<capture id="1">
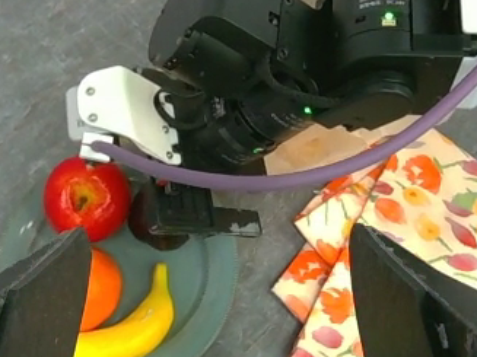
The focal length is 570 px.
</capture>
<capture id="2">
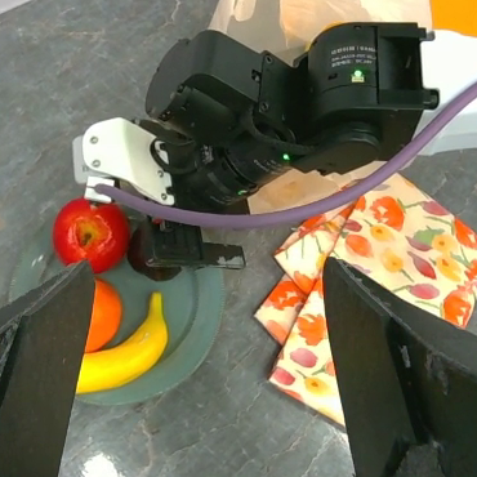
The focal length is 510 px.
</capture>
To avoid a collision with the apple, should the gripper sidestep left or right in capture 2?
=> right
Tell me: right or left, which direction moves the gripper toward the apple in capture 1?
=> left
